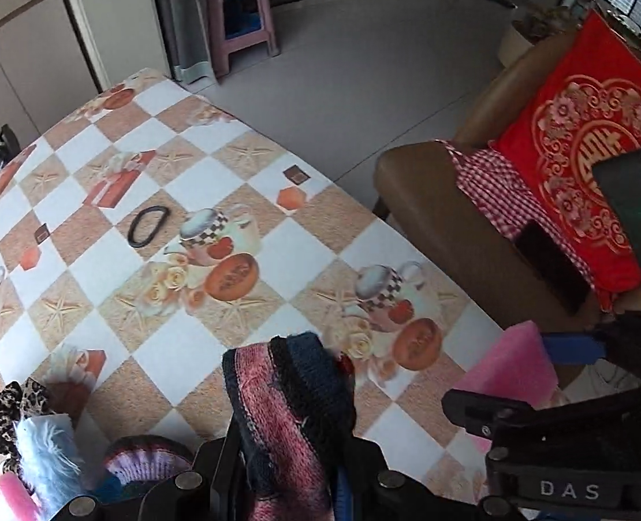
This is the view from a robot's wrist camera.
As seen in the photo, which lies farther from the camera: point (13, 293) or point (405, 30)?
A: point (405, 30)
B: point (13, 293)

A

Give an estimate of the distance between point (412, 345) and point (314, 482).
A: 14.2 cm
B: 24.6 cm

B

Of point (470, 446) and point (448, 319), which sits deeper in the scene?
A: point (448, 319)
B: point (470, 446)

A

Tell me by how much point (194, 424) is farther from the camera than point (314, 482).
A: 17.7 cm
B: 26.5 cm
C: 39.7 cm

A

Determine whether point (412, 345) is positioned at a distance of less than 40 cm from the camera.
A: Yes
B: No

A

